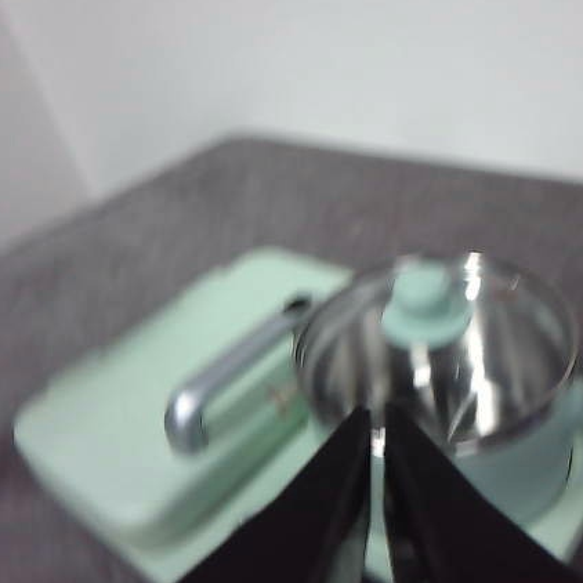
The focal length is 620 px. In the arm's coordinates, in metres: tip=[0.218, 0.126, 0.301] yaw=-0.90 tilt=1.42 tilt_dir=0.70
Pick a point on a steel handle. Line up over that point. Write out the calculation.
Steel handle: at (184, 417)
Where the gripper would land: below the image
Error right in the image ≈ -0.140 m
Error up in the image ≈ 0.184 m
Image right, in the arm's axes = (cos(yaw), sin(yaw)) = (cos(-0.90), sin(-0.90)) = (0.622, -0.783)
Image up, in the arm's axes = (-sin(yaw), cos(yaw)) = (0.783, 0.622)
Move = error right × image right + error up × image up = -0.140 × (0.622, -0.783) + 0.184 × (0.783, 0.622) = (0.057, 0.224) m
Goal = tip + move = (0.218, 0.126) + (0.057, 0.224) = (0.275, 0.350) m
Distance to move = √(0.057² + 0.224²) = 0.231 m
Lined up already (within 0.02 m)? 0.231 ≥ 0.02, so no
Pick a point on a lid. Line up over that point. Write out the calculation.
Lid: at (438, 317)
Where the gripper would land: below the image
Error right in the image ≈ 0.016 m
Error up in the image ≈ 0.187 m
Image right, in the arm's axes = (cos(yaw), sin(yaw)) = (cos(-0.90), sin(-0.90)) = (0.622, -0.783)
Image up, in the arm's axes = (-sin(yaw), cos(yaw)) = (0.783, 0.622)
Move = error right × image right + error up × image up = 0.016 × (0.622, -0.783) + 0.187 × (0.783, 0.622) = (0.156, 0.104) m
Goal = tip + move = (0.218, 0.126) + (0.156, 0.104) = (0.374, 0.230) m
Distance to move = √(0.156² + 0.104²) = 0.187 m
Lined up already (within 0.02 m)? 0.187 ≥ 0.02, so no
